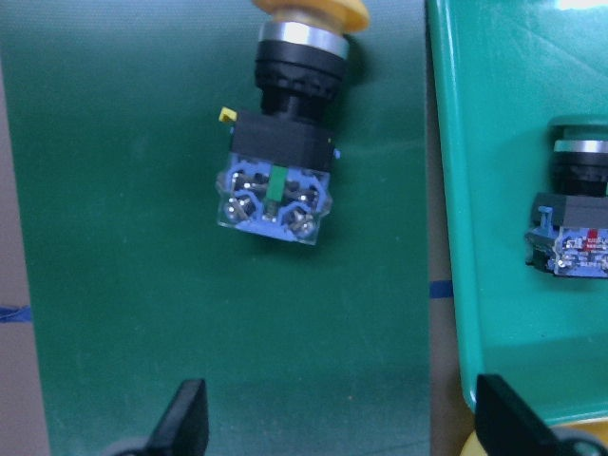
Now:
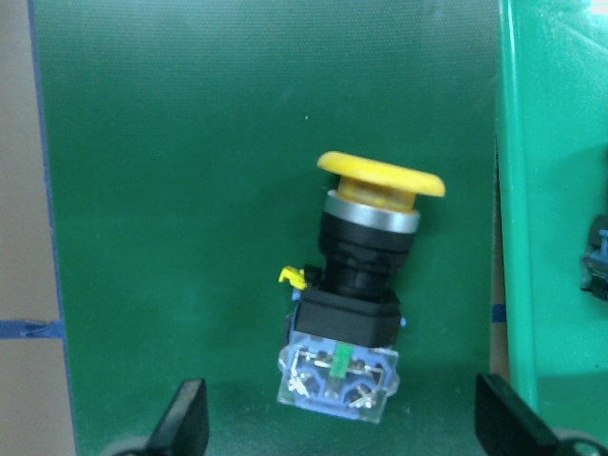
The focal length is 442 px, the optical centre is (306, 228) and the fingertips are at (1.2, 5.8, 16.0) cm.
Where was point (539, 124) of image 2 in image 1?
[480, 109]
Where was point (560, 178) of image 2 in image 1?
[502, 160]
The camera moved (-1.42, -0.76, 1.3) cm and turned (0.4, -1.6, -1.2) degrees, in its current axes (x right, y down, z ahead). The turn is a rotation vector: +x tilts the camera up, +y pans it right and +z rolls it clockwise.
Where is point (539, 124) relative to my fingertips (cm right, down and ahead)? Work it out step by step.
In image 1: (480, 109)
Lens distortion: small
Corrected for the turn = (480, 109) rotated by (-0.4, 1.6, 1.2) degrees = (497, 115)
Disparity in x = 497 - 539 = -42 px
Pixels from centre = 497 - 306 = 191 px
Depth = (focal length × move right - pixels from centre × move ahead) / disparity = (442 × (-1.42) - 191 × 1.3) / (-42) = (-627.64 - 248.3) / (-42) = -875.94 / (-42) = 20.9 cm
Right of the camera = (x - centre x) × depth / focal length = (539 - 306) × 20.9 / 442 = 11.0 cm
Down from the camera = (y - centre y) × depth / focal length = (124 - 228) × 20.9 / 442 = -4.9 cm
From the fingertips = (right, down, depth) - fingertips = (11.0, -4.9, 20.9) - (1.2, 5.8, 16.0) = (9.8, -10.7, 4.9) cm
If I closed now, would that point be between the fingertips? no
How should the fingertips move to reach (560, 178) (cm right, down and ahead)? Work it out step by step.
In image 1: (502, 160)
Lens distortion: small
Corrected for the turn = (502, 160) rotated by (-0.4, 1.6, 1.2) degrees = (518, 167)
Disparity in x = 518 - 560 = -42 px
Pixels from centre = 518 - 306 = 212 px
Depth = (focal length × move right - pixels from centre × move ahead) / disparity = (442 × (-1.42) - 212 × 1.3) / (-42) = (-627.64 - 275.6) / (-42) = -903.24 / (-42) = 21.5 cm
Right of the camera = (x - centre x) × depth / focal length = (560 - 306) × 21.5 / 442 = 12.4 cm
Down from the camera = (y - centre y) × depth / focal length = (178 - 228) × 21.5 / 442 = -2.4 cm
From the fingertips = (right, down, depth) - fingertips = (12.4, -2.4, 21.5) - (1.2, 5.8, 16.0) = (11.2, -8.2, 5.5) cm
If I closed now, would that point be between the fingertips? no
